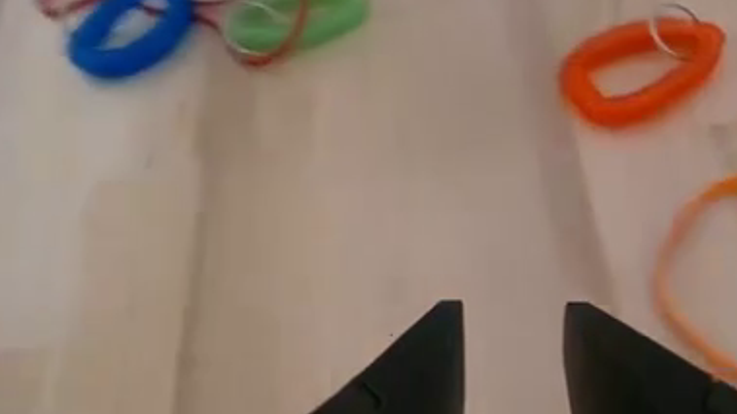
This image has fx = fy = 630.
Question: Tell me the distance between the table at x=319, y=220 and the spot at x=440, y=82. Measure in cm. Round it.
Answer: 7 cm

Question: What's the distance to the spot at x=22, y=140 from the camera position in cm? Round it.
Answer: 28 cm

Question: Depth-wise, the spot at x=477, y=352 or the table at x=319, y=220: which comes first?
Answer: The spot at x=477, y=352

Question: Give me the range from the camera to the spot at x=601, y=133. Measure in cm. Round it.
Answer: 21 cm

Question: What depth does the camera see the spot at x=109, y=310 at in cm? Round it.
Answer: 23 cm

